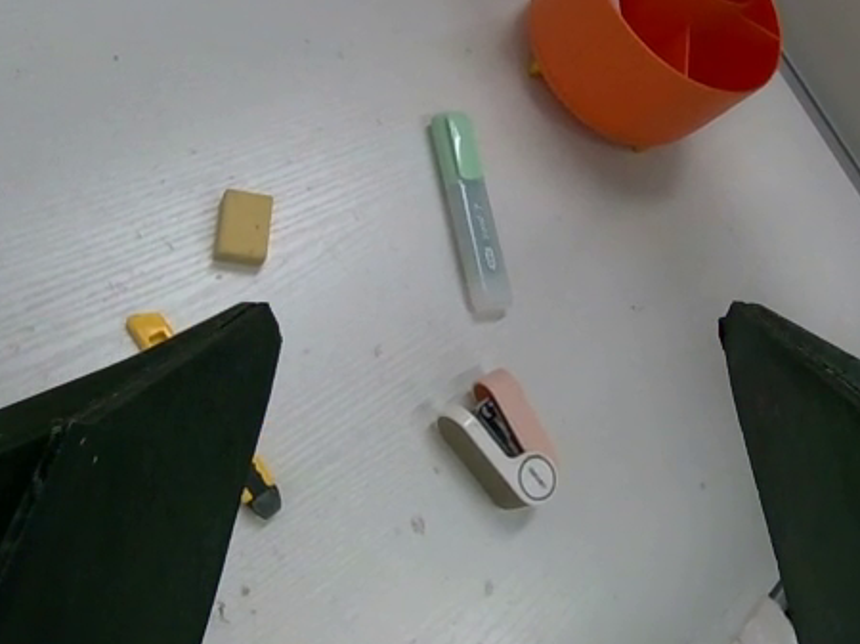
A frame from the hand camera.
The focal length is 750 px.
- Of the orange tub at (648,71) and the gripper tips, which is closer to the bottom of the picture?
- The gripper tips are closer to the bottom edge than the orange tub at (648,71).
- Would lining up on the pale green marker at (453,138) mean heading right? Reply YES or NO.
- NO
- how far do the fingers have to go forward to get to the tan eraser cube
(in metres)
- I'd say 0.146 meters.
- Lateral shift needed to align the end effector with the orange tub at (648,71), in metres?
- Something like 0.074 meters right.
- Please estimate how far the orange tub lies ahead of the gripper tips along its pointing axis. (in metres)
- 0.254 meters more.
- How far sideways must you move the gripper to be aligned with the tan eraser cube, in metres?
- 0.126 meters left, approximately.
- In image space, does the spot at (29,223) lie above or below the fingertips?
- In the picture, the spot at (29,223) is above the fingertips.
